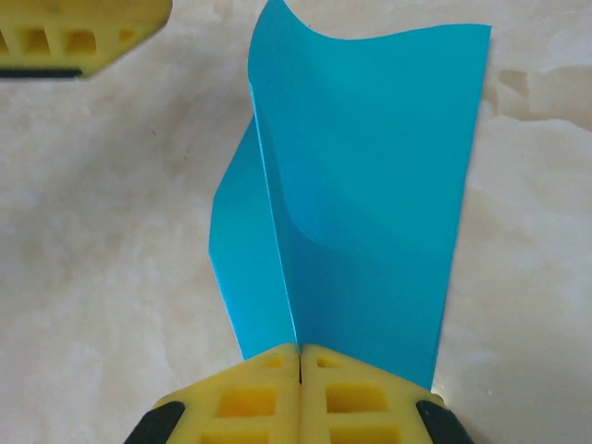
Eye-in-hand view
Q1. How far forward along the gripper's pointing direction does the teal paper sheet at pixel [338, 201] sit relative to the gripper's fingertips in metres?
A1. 0.053

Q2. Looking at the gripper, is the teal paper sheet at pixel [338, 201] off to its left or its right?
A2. right

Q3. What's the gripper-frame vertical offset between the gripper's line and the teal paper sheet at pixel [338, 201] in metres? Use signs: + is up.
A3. 0.023

